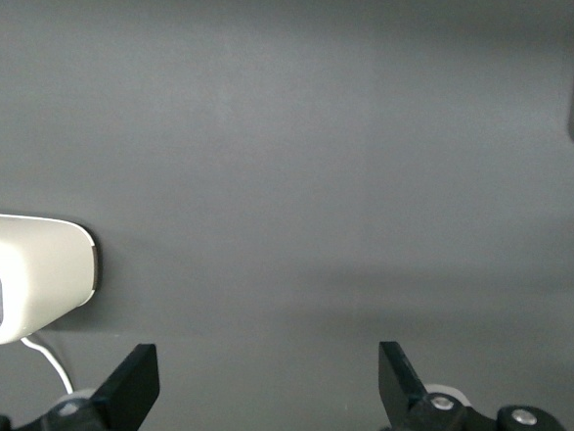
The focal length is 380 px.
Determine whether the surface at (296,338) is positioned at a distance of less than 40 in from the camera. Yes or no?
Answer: yes
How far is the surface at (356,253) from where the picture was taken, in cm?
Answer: 56.8 cm
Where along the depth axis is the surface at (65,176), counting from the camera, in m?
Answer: 0.573 m
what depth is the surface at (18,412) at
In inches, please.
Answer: 24.7 in
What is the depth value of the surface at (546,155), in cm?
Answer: 53.8 cm
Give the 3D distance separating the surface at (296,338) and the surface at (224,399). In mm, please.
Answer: 158 mm
